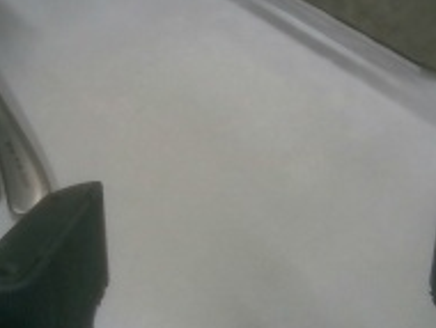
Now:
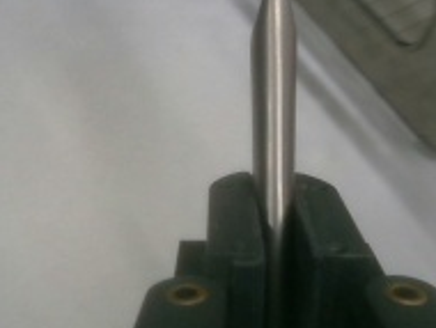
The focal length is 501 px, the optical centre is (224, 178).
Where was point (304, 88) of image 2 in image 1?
[313, 52]
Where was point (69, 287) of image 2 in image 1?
[154, 232]
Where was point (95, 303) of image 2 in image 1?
[178, 239]
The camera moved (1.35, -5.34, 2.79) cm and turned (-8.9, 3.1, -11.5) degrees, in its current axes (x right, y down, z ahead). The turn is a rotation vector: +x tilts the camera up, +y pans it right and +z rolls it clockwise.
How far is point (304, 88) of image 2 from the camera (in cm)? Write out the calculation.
Match in image 1: (313, 52)
Lens distortion: small
Without the rotation = (313, 52) rotated by (8.9, -3.1, 11.5) degrees = (321, -14)
Parallax in y = -14 - 88 = -102 px
Pixels from centre = -14 - 178 = -192 px
Depth = (focal length * move down - pixels from centre * move ahead) / parallax = (501 * (-5.34) - (-192) * 2.79) / (-102) = (-2675.34 - (-535.68)) / (-102) = -2139.66 / (-102) = 21.0 cm
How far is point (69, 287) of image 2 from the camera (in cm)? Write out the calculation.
Match in image 1: (154, 232)
Lens distortion: small
Without the rotation = (154, 232) rotated by (8.9, -3.1, 11.5) degrees = (125, 137)
Parallax in y = 137 - 287 = -150 px
Pixels from centre = 137 - 178 = -41 px
Depth = (focal length * move down - pixels from centre * move ahead) / parallax = (501 * (-5.34) - (-41) * 2.79) / (-150) = (-2675.34 - (-114.39)) / (-150) = -2560.95 / (-150) = 17.1 cm
